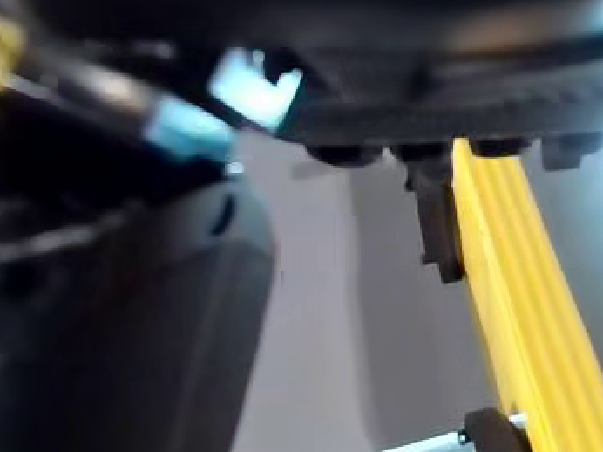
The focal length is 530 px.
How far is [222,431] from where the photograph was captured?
64 mm

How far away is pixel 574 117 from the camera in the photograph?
6.2 centimetres

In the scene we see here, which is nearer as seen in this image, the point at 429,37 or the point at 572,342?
the point at 429,37

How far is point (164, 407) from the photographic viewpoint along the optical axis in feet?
0.18

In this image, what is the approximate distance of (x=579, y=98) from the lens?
56 millimetres

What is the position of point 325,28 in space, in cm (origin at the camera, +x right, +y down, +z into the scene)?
(0.2, -1.9, 5.2)

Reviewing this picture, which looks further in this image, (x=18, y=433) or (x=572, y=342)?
(x=572, y=342)

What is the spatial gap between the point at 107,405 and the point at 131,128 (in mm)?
25

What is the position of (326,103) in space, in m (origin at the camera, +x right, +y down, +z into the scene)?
(0.003, -0.015, 0.065)

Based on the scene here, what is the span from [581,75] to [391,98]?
0.86 inches

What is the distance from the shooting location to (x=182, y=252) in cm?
5.3

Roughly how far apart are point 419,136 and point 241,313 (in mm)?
35

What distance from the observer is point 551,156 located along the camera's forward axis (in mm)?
82

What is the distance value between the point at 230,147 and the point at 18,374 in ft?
0.10

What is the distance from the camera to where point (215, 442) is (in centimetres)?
6.2

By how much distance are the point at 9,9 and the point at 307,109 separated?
0.099ft

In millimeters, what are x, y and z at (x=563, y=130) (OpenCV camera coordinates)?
(35, -13, 67)

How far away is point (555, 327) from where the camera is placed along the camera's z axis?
0.30 metres

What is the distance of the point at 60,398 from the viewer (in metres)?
0.05

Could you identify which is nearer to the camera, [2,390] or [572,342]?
[2,390]
